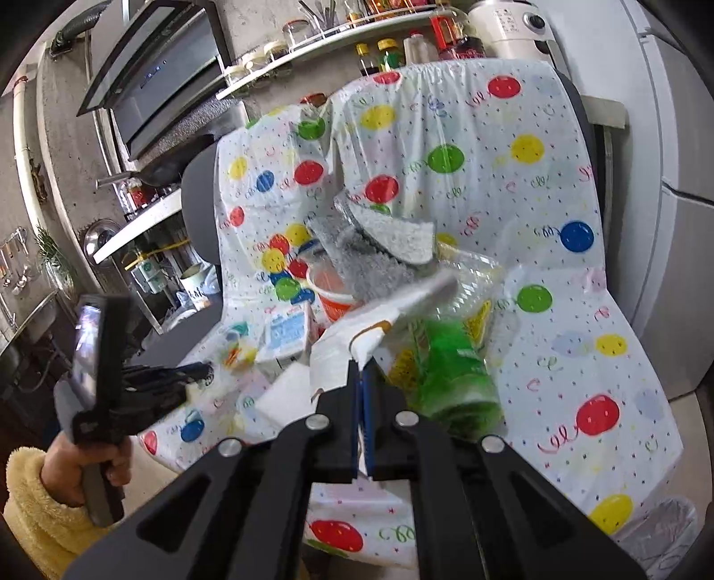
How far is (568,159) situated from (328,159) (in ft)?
1.174

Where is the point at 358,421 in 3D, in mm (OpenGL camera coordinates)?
(1, -39, -84)

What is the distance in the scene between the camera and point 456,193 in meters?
0.345

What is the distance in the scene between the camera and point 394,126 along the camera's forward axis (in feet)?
1.112

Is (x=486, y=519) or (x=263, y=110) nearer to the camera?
(x=486, y=519)

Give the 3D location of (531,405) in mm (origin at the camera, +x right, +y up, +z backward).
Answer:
(163, -97, -205)

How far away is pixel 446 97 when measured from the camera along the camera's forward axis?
300 millimetres

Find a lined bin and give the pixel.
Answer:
(660, 531)

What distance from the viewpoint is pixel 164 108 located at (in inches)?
32.77

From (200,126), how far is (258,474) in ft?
4.424

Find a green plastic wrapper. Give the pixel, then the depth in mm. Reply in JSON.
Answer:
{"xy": [450, 379], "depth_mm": 190}

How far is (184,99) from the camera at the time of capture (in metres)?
0.786

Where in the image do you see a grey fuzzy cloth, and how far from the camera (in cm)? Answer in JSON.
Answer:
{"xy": [388, 241], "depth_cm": 29.2}

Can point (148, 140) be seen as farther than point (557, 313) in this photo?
Yes

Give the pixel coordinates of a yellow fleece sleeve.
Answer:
(36, 504)

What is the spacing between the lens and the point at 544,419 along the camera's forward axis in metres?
0.188

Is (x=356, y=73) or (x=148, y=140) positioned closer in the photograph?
(x=356, y=73)

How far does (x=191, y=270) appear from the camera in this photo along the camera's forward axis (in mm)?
1281

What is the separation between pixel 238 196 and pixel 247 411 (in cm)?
39.3

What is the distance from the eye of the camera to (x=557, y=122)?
0.790ft

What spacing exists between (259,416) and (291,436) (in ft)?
0.786
